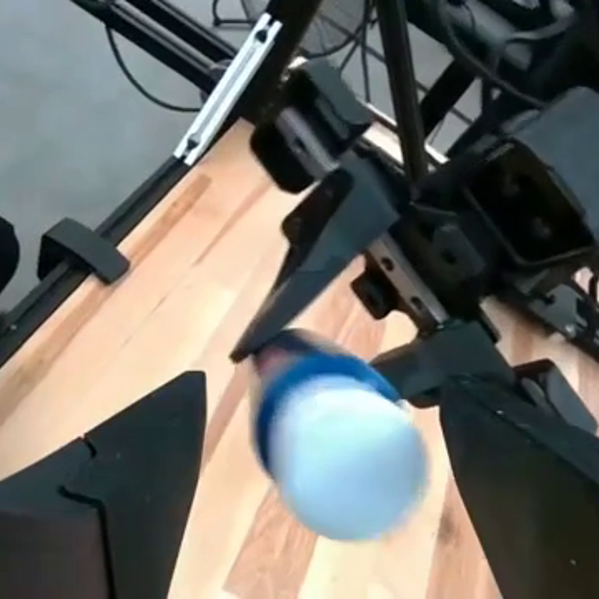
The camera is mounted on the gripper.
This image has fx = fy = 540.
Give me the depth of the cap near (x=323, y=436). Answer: 3.7 inches
